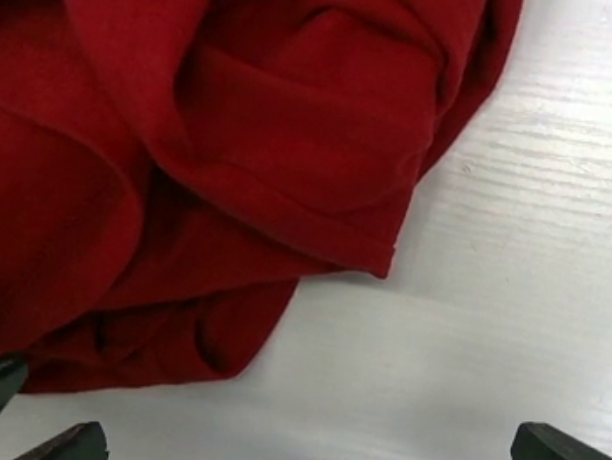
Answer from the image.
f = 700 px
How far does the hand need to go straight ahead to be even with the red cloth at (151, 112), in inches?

3.0

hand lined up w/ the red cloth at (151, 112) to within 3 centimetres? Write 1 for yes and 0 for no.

0

